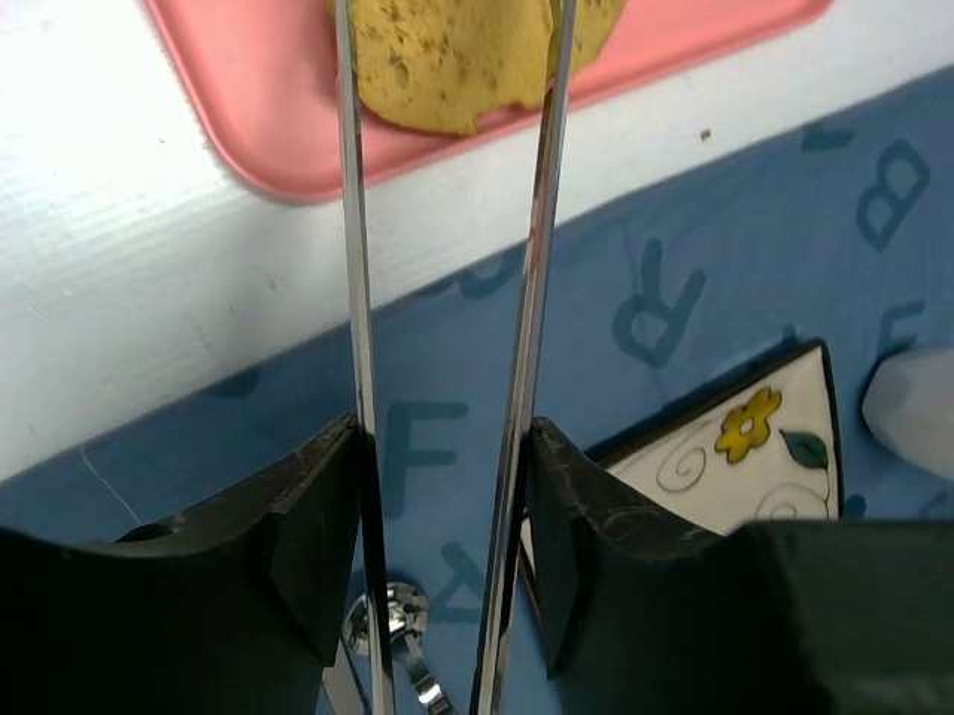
**How far in front of the tool tip does the pink tray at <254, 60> sit along the gripper's axis, ignoring sideways offset?**
123 mm

**distance gripper fingertips→the thin metal utensil at <512, 472>?**
21 mm

**what sideways move puts the gripper in line with the pink tray?**
left: 68 mm

